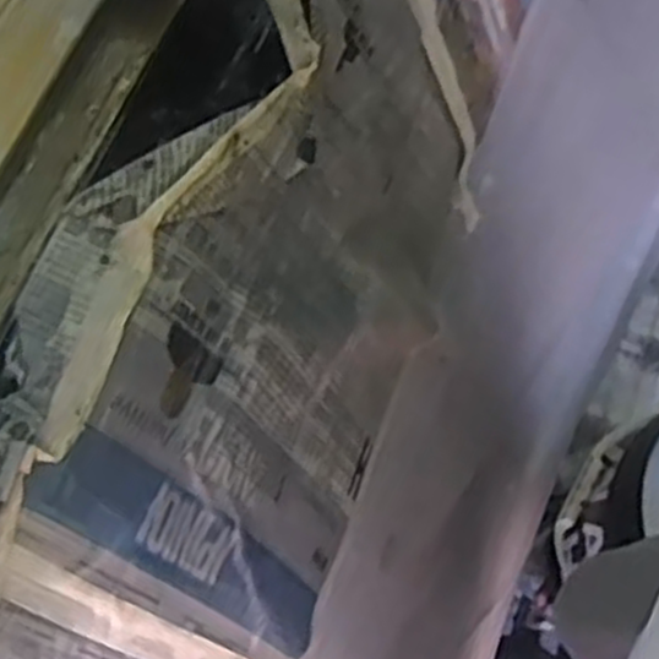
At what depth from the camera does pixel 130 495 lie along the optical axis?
0.394m

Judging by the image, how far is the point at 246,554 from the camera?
460 millimetres

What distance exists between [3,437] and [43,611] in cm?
6.7

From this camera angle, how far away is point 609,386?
1.380 m

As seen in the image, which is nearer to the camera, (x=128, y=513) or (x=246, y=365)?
(x=128, y=513)

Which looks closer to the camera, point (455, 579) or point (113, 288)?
point (113, 288)

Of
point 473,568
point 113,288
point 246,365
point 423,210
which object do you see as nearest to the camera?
point 113,288

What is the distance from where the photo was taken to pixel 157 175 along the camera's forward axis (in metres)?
0.409

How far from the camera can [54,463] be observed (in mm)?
368

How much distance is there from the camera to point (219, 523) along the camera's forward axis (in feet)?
1.442

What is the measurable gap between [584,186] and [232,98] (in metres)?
0.577

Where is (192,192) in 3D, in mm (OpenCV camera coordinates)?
(-59, -59, 411)

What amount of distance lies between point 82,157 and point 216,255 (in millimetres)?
75

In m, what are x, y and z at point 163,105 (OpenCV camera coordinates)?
(-0.074, -0.100, 0.425)

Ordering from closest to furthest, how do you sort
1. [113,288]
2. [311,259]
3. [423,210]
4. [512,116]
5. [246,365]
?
[113,288], [246,365], [311,259], [423,210], [512,116]

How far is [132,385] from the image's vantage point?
0.394 meters

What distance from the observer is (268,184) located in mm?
450

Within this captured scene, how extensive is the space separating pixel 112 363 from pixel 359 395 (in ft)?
0.615

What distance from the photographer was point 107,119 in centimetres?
43.9

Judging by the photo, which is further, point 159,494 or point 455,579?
point 455,579

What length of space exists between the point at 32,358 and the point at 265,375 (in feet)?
0.392

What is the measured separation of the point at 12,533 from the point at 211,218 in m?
0.154

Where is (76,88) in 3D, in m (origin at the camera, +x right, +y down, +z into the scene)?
(-0.117, -0.111, 0.437)
